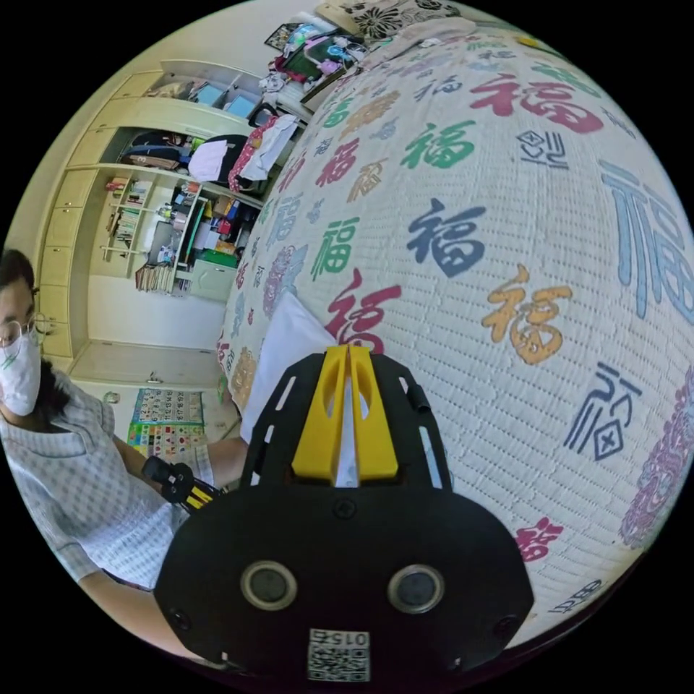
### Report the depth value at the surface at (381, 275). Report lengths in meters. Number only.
0.206

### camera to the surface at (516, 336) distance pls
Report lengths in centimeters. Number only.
11.4

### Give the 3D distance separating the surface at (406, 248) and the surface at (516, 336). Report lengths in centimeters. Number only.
13.0

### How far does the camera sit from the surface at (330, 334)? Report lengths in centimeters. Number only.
25.4

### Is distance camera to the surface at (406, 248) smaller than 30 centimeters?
Yep.

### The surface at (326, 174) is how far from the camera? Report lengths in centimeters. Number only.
32.3

